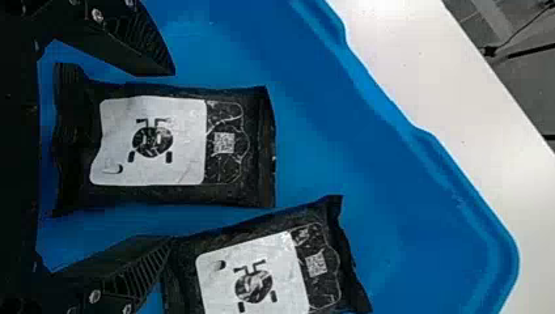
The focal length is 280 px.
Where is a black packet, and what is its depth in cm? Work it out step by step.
Location: (159, 144)
Endpoints: (53, 140), (274, 140)
Apparent size = 274 - 53 = 221 px
Actual size: about 13.9 cm
Distance from the camera = focal length * actual size / apparent size = 280 * 13.9 / 221 = 17.6 cm
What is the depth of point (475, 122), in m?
0.301
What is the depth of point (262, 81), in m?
0.231
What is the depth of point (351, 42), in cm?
26.9
